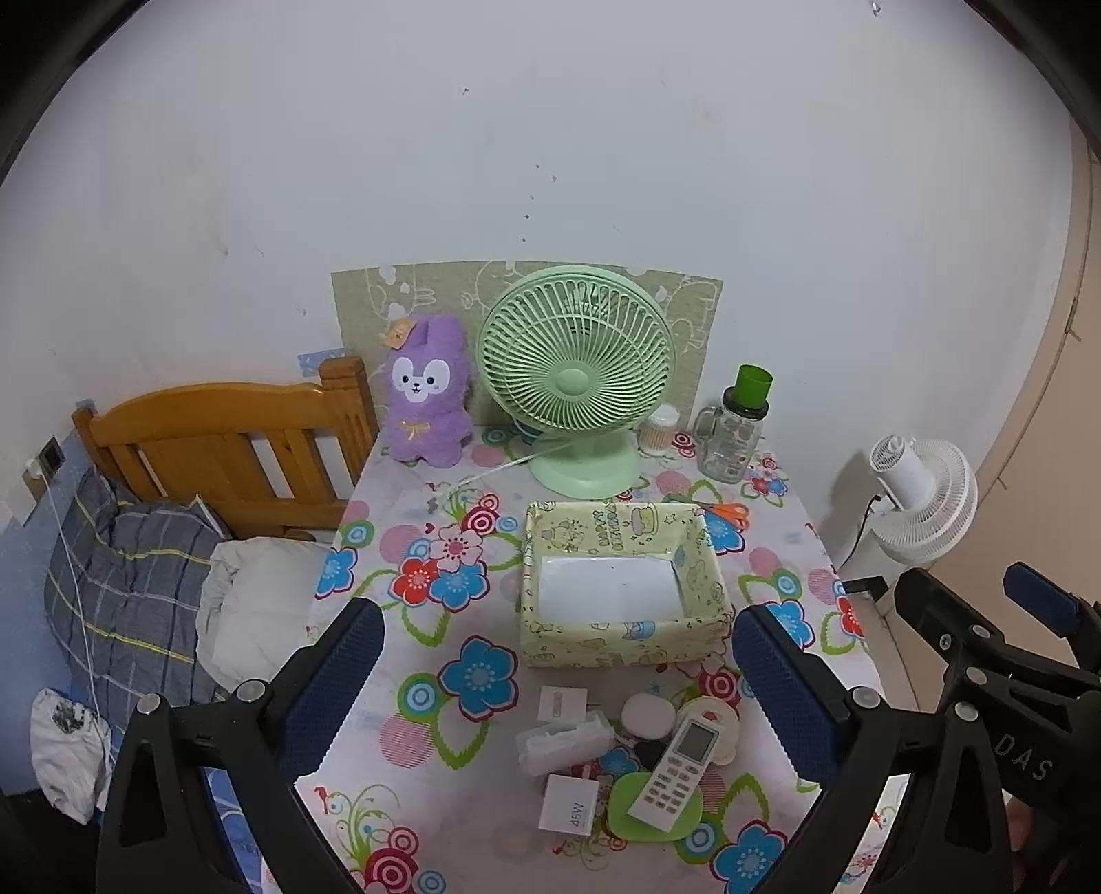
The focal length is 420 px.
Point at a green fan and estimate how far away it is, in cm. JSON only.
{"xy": [575, 349], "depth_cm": 40.2}
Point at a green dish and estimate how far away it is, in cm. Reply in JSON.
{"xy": [628, 787], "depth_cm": 31.6}
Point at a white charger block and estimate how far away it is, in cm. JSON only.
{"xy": [568, 799], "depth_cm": 29.3}
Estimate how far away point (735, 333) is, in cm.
62.5
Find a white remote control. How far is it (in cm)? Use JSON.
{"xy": [686, 758], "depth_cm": 31.8}
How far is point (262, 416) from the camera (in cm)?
63.4
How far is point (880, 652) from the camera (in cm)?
110.4
